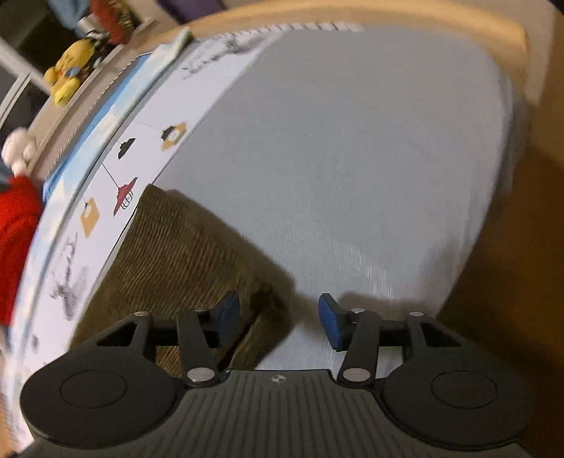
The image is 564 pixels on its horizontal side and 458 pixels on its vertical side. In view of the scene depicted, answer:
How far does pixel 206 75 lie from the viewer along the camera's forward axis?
0.423 metres

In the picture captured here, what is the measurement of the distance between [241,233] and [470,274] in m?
0.199

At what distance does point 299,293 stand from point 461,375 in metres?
0.157

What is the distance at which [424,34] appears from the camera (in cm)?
23.6

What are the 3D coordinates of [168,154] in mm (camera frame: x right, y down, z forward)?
(-171, -127, 364)

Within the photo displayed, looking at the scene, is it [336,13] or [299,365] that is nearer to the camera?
[299,365]

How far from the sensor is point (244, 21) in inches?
16.65

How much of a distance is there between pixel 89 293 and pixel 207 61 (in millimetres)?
504

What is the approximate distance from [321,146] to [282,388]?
229 mm

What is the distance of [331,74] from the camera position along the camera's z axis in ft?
0.912

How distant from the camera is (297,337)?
190 millimetres

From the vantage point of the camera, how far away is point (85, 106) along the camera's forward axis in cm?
95.6

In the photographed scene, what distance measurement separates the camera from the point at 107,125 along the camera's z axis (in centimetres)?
62.0

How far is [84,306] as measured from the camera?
341mm

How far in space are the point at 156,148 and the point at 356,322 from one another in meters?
0.423

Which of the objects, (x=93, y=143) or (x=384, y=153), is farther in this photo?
(x=93, y=143)

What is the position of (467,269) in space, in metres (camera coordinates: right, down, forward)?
(0.136, 0.024, 0.154)

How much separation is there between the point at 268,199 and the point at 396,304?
146mm

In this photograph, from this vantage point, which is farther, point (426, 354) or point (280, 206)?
point (280, 206)

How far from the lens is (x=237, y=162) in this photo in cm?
28.4

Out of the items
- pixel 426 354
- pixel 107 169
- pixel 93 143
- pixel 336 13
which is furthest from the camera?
pixel 93 143

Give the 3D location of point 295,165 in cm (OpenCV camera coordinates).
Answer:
(1.5, -7.0, 24.9)

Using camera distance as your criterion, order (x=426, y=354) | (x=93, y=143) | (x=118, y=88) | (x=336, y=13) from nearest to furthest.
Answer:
(x=426, y=354) → (x=336, y=13) → (x=93, y=143) → (x=118, y=88)
